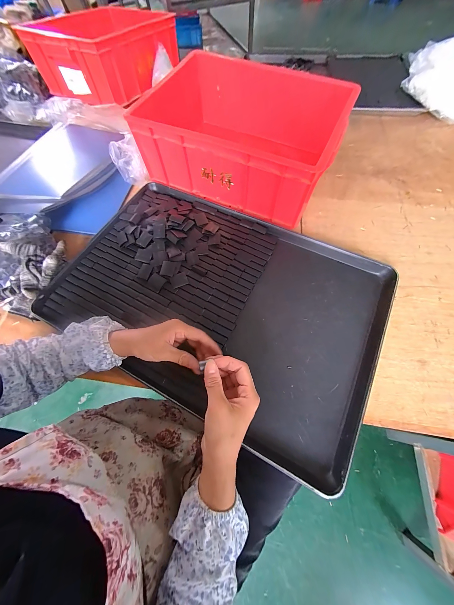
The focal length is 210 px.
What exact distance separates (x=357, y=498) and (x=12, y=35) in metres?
2.19

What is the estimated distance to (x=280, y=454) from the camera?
1.004 feet

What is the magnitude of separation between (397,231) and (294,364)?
393mm

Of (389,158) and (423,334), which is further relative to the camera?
(389,158)

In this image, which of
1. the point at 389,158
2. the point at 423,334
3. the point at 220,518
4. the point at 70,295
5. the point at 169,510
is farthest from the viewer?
the point at 389,158

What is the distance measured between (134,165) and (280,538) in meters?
1.37

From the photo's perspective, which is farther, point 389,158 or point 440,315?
point 389,158

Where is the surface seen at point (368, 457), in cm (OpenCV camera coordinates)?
(59.9, 65.9, 89.7)

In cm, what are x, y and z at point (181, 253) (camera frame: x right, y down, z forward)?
(-9.5, -10.3, 44.4)

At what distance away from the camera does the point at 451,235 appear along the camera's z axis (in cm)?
46.6

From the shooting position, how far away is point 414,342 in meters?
0.37

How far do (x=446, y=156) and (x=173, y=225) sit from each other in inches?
29.68

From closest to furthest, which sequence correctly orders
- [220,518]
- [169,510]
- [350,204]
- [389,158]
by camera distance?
1. [220,518]
2. [169,510]
3. [350,204]
4. [389,158]

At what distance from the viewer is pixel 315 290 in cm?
42.1

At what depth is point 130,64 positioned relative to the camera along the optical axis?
677 mm

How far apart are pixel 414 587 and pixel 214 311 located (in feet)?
4.12

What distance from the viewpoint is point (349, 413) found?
32.6cm

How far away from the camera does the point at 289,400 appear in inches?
13.45

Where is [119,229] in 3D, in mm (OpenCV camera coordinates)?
(-244, -167, 481)

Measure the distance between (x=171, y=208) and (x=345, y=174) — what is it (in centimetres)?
46.5

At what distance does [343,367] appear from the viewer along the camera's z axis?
1.174ft

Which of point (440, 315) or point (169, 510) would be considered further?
point (440, 315)

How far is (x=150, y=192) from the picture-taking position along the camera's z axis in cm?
53.0
